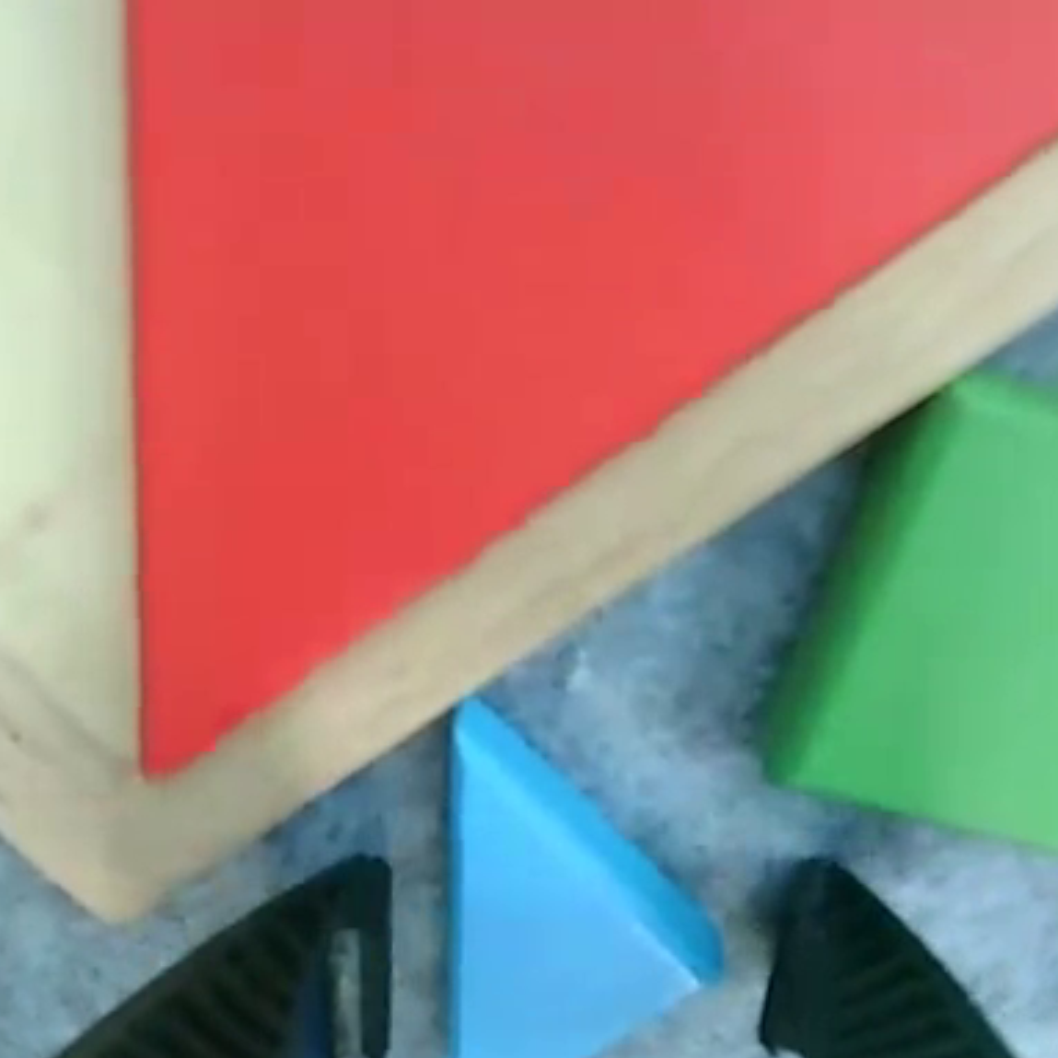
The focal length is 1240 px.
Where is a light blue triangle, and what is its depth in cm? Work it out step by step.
Location: (581, 946)
Opposite edges: (450, 915), (707, 917)
Span in pixels = √((707 - 450)² + (917 - 915)²) = 257 px
Actual span ≈ 2.4 cm
Depth = focal length · actual span / span in pixels = 1240 · 2.4 / 257 = 11.6 cm
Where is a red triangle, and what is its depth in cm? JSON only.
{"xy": [457, 236], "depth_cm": 7.8}
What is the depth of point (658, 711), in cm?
10.6
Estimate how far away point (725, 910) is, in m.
0.116
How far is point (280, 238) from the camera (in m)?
0.078
